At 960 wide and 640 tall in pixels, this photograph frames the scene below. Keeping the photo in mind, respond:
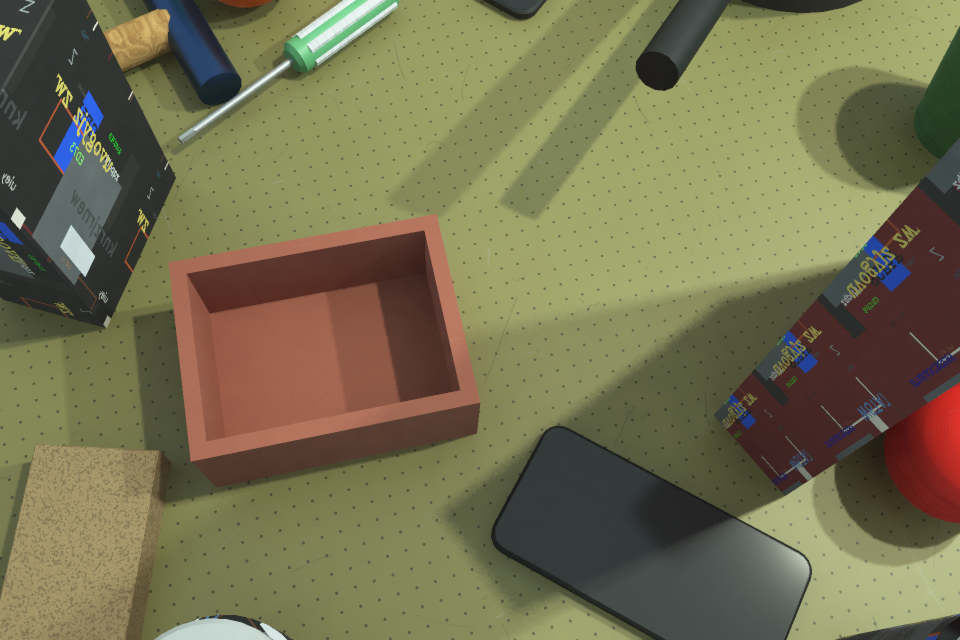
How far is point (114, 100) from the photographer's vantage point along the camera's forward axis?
0.46 m

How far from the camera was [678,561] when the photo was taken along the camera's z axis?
47.3 cm

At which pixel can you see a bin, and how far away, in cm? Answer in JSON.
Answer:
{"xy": [321, 350], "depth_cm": 51.5}

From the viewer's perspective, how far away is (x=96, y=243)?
1.582 feet

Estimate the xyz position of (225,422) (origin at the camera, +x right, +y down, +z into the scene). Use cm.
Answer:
(-13.2, 5.3, 49.8)

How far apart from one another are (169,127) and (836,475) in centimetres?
42.2

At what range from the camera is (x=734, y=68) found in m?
0.60

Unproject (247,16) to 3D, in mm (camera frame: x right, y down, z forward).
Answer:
(-145, -189, 600)

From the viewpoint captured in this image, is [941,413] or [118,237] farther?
[118,237]

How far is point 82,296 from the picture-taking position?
1.583 feet

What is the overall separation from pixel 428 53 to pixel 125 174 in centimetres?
20.2

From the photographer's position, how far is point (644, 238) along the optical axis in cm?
55.0

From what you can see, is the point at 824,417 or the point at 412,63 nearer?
the point at 824,417

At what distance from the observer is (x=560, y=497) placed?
0.48 metres

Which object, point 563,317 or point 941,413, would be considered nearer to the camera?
point 941,413

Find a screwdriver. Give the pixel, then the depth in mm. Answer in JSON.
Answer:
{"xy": [312, 47], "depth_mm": 568}

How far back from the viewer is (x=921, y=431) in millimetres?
456

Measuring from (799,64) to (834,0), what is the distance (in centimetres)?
4.9

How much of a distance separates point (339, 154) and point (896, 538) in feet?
1.21
